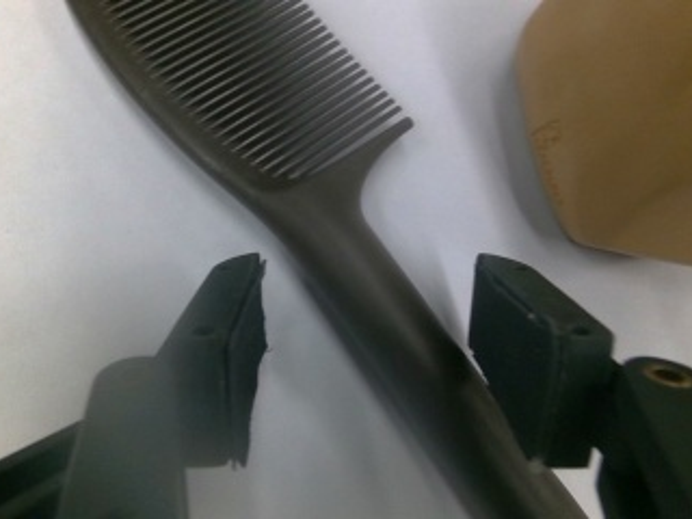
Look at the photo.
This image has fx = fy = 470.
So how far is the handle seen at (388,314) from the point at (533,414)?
approximately 3.9 cm
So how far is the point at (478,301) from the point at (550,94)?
approximately 5.5 cm
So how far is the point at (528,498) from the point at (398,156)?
approximately 8.3 cm
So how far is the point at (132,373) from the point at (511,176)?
approximately 10.6 cm
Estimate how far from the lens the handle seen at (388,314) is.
approximately 10.6 cm
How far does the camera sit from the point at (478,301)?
approximately 9.1 cm
